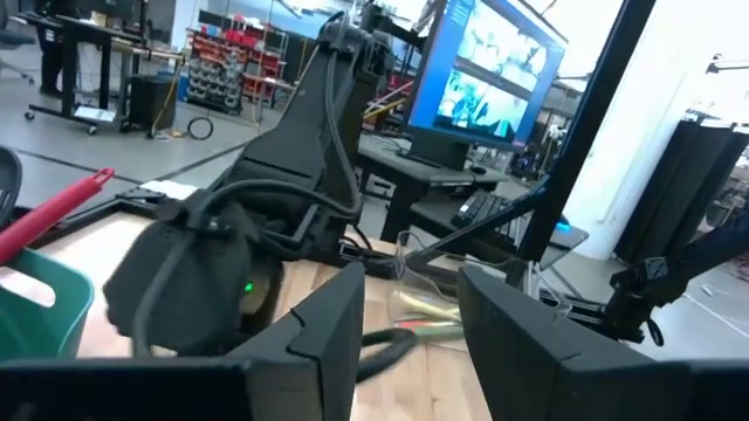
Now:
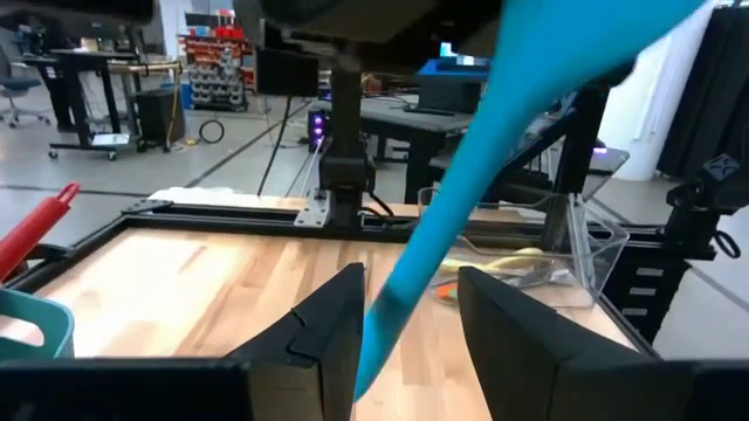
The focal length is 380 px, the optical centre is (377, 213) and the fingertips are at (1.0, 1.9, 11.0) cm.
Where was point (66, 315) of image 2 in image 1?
[88, 285]
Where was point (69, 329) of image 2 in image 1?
[89, 300]
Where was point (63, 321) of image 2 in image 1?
[85, 291]
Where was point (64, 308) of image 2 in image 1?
[88, 279]
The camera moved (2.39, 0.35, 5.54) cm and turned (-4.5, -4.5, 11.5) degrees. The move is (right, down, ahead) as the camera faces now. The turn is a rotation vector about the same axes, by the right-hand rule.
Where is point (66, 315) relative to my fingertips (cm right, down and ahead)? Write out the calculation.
Match in image 1: (88, 285)
Lens distortion: small
With the camera's turn undone = (88, 285) rotated by (4.5, 4.5, -11.5) degrees = (152, 301)
Disparity in x = 152 − 66 = 86 px
Pixels from centre = 152 − 377 = -225 px
Depth = (focal length × move right − pixels from centre × move ahead) ÷ disparity = (380 × 2.39 − (-225) × 5.54) ÷ 86 = (908.2 − (-1246.5)) ÷ 86 = 2154.7 ÷ 86 = 25.1 cm
Right of the camera ≈ -20.9 cm
Down from the camera ≈ 6.8 cm
Offset = (right, down, depth) − fingertips = (-20.9, 6.8, 25.1) − (1.0, 1.9, 11.0) = (-21.9, 4.9, 14.1) cm
Would the fingertips close on that exact spot? no
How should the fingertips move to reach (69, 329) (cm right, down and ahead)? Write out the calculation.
Match in image 1: (89, 300)
Lens distortion: small
With the camera's turn undone = (89, 300) rotated by (4.5, 4.5, -11.5) degrees = (156, 314)
Disparity in x = 156 − 69 = 87 px
Pixels from centre = 156 − 377 = -221 px
Depth = (focal length × move right − pixels from centre × move ahead) ÷ disparity = (380 × 2.39 − (-221) × 5.54) ÷ 87 = (908.2 − (-1224.34)) ÷ 87 = 2132.54 ÷ 87 = 24.5 cm
Right of the camera ≈ -20.2 cm
Down from the camera ≈ 7.6 cm
Offset = (right, down, depth) − fingertips = (-20.2, 7.6, 24.5) − (1.0, 1.9, 11.0) = (-21.2, 5.7, 13.5) cm
Would the fingertips close on that exact spot? no
